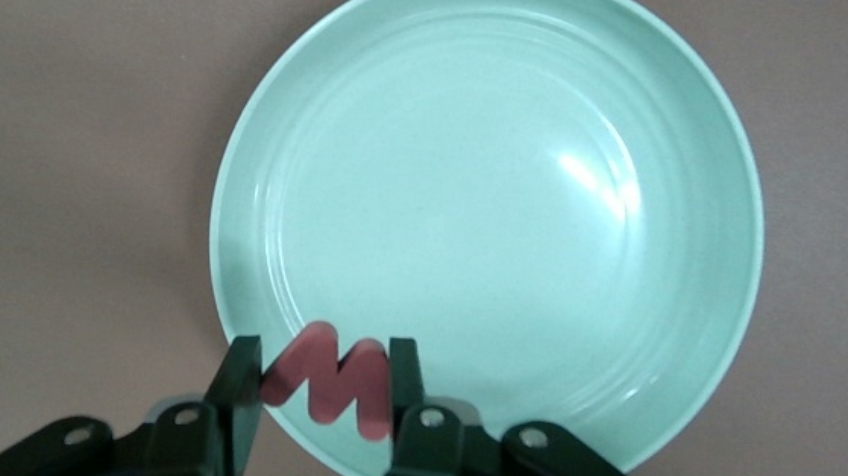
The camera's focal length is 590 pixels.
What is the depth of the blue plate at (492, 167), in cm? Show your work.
Physical span: about 19.3 cm
Edges: (246, 108), (757, 278)
Span in pixels = sqrt((757 - 246)^2 + (278 - 108)^2) = 539 px
Depth = focal length * physical span / span in pixels = 590 * 19.3 / 539 = 21.1 cm
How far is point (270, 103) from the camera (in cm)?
20.5
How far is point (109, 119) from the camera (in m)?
0.228
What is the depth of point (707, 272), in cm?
22.0
